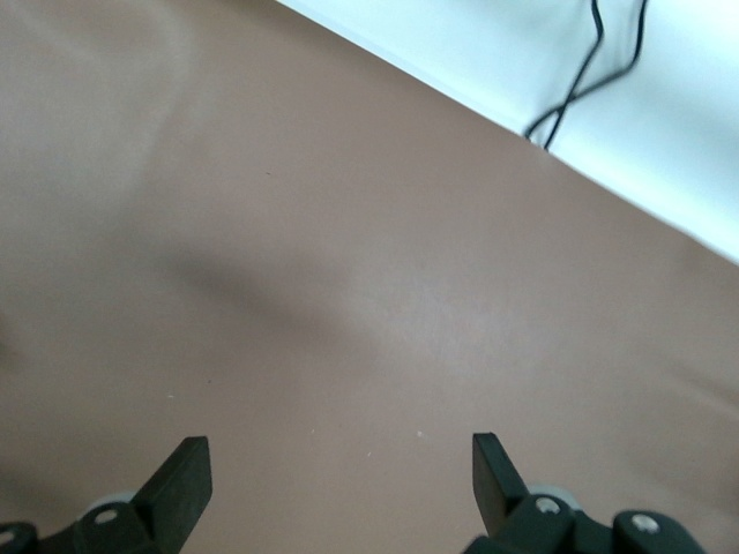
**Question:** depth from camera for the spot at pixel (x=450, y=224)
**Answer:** 17.3 in

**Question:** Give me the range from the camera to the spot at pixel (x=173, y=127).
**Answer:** 16.6 in

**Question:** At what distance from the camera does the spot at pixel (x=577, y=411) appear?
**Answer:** 17.6 in

